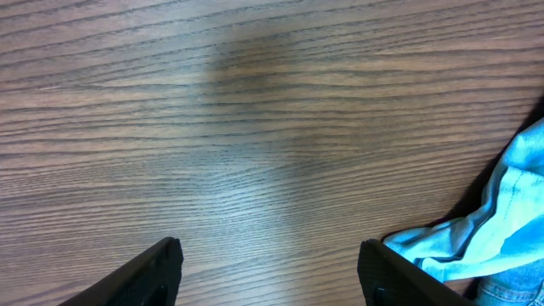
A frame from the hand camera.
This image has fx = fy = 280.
- Which one is closer to the lens, point (434,73) or point (330,201), in this image?
- point (434,73)
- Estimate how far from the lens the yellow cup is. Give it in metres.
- I don't see the yellow cup anywhere in the frame.
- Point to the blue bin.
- I don't see a blue bin.
- Give me the depth of the light blue cloth. Give it in metres.
- approx. 0.210 meters
- Estimate depth: point (35,218). Give it in metres.
- approx. 0.209 meters
